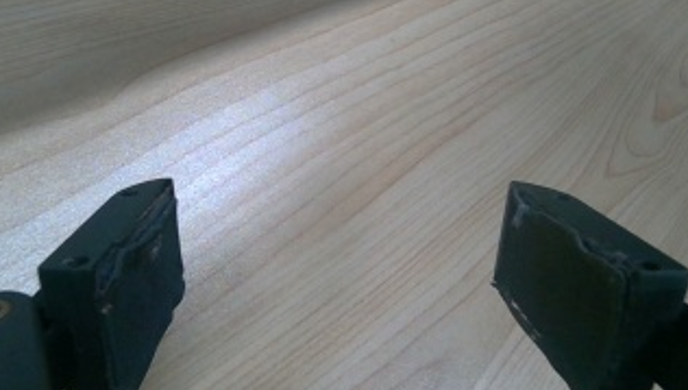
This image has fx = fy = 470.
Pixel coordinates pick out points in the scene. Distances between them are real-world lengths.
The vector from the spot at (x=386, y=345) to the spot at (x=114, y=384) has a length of 3.6 inches.
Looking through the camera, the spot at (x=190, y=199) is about 5.4 inches away.
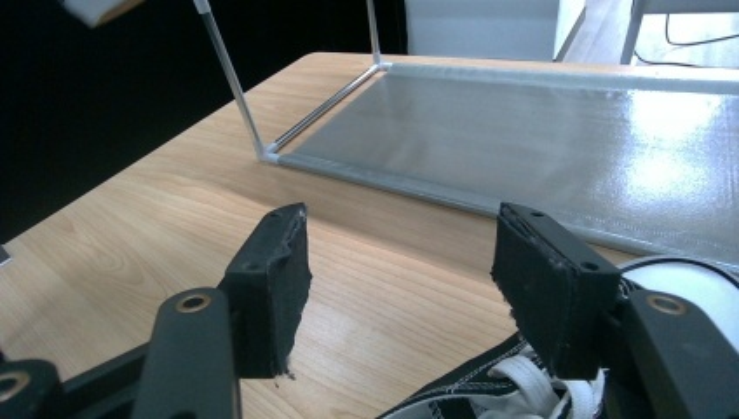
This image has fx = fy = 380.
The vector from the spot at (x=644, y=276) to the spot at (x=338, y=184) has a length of 10.4 inches.
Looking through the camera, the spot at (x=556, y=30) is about 63.9 inches away.
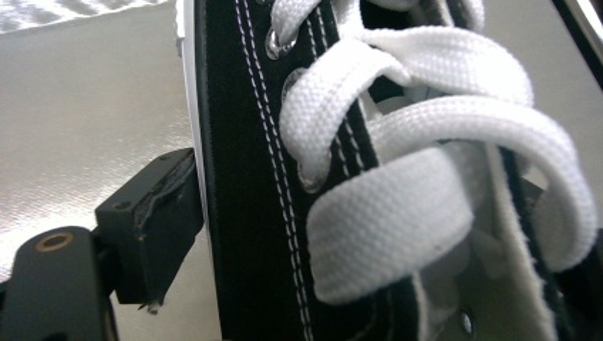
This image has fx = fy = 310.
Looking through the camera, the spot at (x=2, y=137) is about 7.4 inches away.
